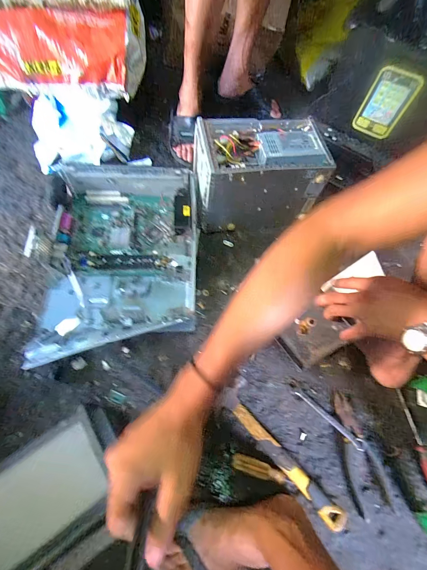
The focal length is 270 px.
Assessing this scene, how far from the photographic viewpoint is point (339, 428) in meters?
0.527

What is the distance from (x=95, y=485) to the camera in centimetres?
35.4

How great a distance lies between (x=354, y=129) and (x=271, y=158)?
52.9 cm

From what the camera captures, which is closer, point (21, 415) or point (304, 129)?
point (21, 415)

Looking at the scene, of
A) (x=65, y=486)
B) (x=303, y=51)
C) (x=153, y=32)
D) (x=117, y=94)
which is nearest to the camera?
(x=65, y=486)

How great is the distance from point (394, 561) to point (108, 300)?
0.693 metres

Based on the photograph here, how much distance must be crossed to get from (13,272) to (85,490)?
0.510m

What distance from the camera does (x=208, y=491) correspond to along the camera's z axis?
482 millimetres

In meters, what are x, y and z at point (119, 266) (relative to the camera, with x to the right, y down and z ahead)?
(-0.219, -0.043, 0.639)

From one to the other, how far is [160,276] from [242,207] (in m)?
0.257

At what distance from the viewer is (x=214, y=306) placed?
2.081 feet

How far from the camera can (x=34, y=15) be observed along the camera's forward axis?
2.184ft

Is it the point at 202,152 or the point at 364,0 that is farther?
the point at 364,0

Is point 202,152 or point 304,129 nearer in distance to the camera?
point 202,152

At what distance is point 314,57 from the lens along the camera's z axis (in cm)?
97.0

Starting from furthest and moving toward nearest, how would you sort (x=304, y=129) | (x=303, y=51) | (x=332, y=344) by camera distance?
(x=303, y=51)
(x=304, y=129)
(x=332, y=344)

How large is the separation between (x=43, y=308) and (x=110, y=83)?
0.619 metres

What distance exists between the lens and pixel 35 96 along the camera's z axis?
76.3 centimetres

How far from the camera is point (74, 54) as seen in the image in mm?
691

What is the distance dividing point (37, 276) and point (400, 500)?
2.819ft

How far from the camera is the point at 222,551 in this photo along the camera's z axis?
1.232 ft

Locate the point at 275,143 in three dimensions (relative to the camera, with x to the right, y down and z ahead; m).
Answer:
(0.137, -0.313, 0.604)

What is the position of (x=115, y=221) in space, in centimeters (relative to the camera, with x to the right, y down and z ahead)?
(-24.7, -15.9, 68.9)
